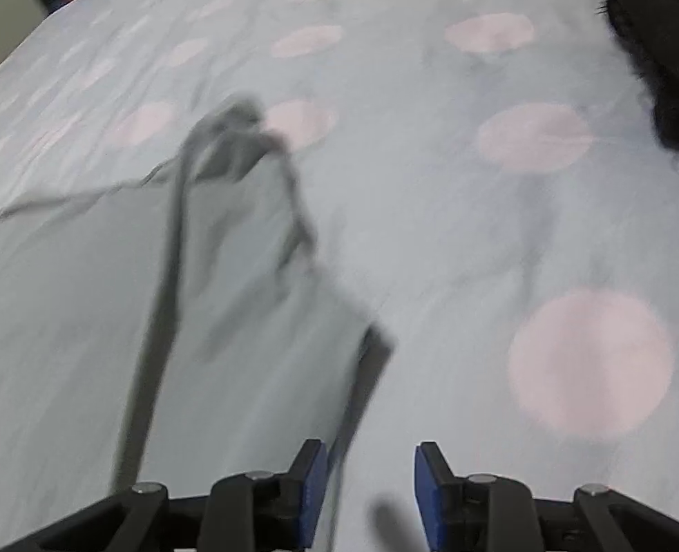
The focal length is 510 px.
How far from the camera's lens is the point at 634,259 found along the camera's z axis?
0.22 meters

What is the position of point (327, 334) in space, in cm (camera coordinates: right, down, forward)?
(-0.6, 2.7, 24.4)

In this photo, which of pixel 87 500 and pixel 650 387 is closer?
pixel 650 387

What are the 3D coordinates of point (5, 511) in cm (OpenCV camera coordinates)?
(-20.4, 13.3, 23.9)

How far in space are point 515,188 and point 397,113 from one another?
11.1 cm

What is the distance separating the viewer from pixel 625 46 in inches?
12.58

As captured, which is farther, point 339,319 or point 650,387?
point 339,319

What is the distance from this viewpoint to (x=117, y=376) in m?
0.27

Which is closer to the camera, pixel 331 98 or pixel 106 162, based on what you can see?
pixel 331 98

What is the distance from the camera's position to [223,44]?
52.4 cm

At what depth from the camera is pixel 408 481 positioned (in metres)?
0.19

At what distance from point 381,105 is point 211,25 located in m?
0.36

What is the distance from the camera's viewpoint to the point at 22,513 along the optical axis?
234 mm

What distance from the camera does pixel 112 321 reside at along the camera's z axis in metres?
0.30

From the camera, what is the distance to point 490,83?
331 mm

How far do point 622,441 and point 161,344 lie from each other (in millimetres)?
231

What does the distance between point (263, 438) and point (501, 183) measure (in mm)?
179
